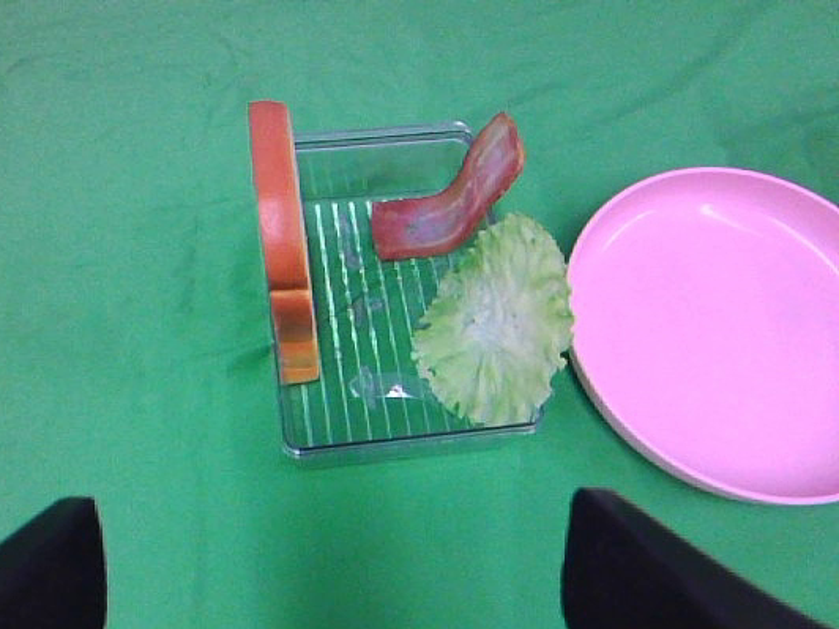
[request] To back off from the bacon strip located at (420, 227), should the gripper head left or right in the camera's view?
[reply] left
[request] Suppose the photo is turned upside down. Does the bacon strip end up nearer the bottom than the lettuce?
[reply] yes
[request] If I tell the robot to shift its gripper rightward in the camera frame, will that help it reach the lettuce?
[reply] yes
